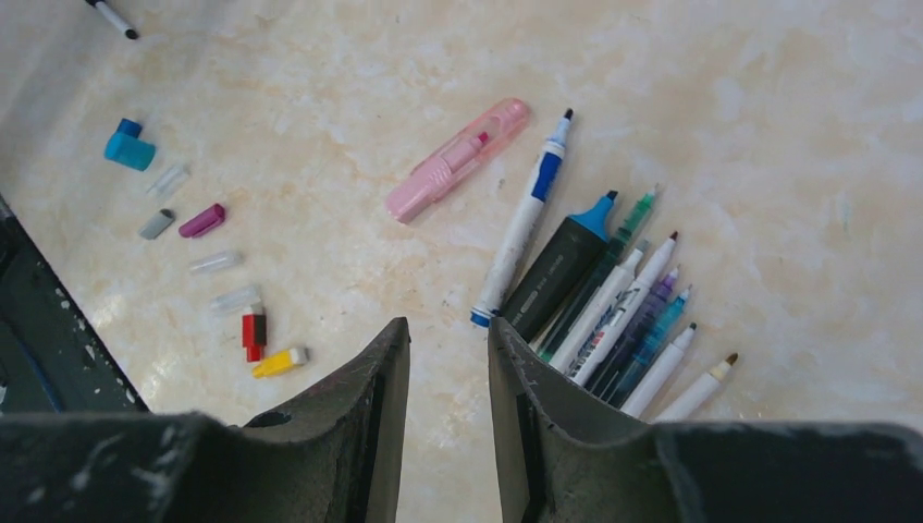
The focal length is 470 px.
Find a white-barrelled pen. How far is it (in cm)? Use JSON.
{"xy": [706, 386], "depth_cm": 23.4}
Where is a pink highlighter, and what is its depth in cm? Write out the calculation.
Location: (491, 131)
Endpoints: (391, 213), (526, 104)
Apparent span = sqrt((526 - 391)^2 + (213 - 104)^2) = 174 px
Physical span ≈ 10.9 cm
Distance = focal length * physical span / apparent span = 470 * 10.9 / 174 = 29.4 cm
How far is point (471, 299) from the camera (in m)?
0.292
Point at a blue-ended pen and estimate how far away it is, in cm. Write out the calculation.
Location: (507, 258)
Endpoints: (479, 325), (572, 112)
Apparent span = sqrt((572 - 479)^2 + (325 - 112)^2) = 232 px
Physical span ≈ 13.8 cm
Distance = focal length * physical span / apparent span = 470 * 13.8 / 232 = 28.0 cm
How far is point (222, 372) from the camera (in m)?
0.352
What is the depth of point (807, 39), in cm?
25.0
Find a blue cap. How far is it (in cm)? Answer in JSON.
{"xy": [130, 128], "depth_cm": 42.2}
